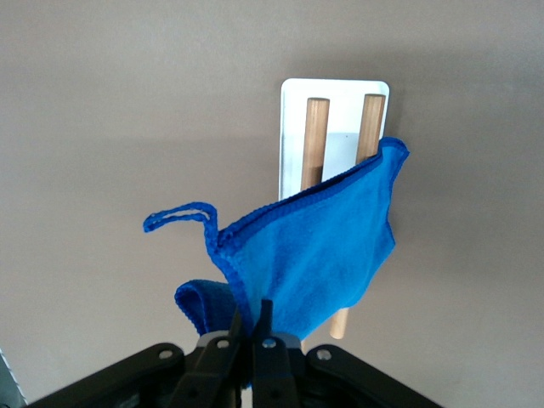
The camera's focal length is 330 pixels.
Compute the depth of the towel at (319, 246) in camera coordinates.
[1] 38 cm
[2] 19 cm
Answer: 2
Camera distance of the wooden bars at (313, 140)?
[1] 32 cm
[2] 22 cm
[3] 16 cm
[4] 45 cm
Answer: 2
In this picture, how far from the camera is the surface at (252, 322)?
[1] 14 cm
[2] 10 cm
[3] 7 cm
[4] 5 cm
Answer: 1
Work out how far the surface at (272, 149) is from the camera's viewpoint.
[1] 25 cm
[2] 37 cm
Answer: 2
what is distance between the wooden bars at (313, 140) and the surface at (209, 289)
[1] 12 cm
[2] 17 cm
Answer: 1
